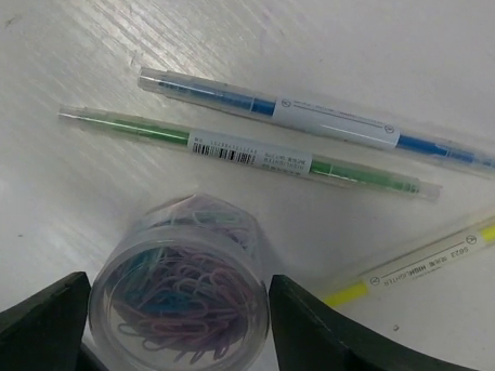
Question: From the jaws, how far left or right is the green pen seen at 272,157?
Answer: Right by 0.037 m

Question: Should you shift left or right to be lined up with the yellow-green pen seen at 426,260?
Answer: Right

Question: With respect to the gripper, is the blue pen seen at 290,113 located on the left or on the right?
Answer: Right

